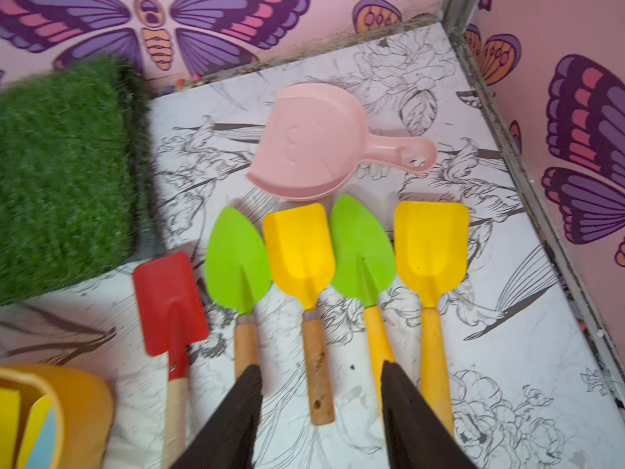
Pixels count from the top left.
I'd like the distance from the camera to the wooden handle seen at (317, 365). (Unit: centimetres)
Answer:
Approximately 23.7 centimetres.
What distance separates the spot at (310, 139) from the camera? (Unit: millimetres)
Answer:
Approximately 321 millimetres.
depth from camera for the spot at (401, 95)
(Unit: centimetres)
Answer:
Approximately 32.2 centimetres.
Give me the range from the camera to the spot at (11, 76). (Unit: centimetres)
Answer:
Approximately 34.2 centimetres.
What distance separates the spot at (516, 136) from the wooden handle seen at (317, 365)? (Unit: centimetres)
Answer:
Approximately 35.7 centimetres.
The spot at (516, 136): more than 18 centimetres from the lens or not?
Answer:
Yes.
